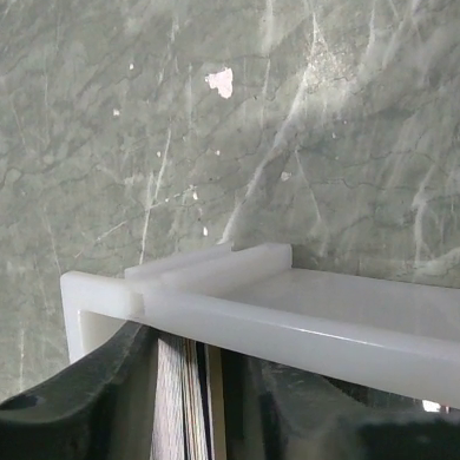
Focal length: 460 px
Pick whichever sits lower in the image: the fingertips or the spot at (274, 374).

The spot at (274, 374)

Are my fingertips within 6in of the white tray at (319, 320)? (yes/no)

Yes

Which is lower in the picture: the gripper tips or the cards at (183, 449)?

The cards at (183, 449)

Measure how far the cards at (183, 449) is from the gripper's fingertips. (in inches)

1.7in

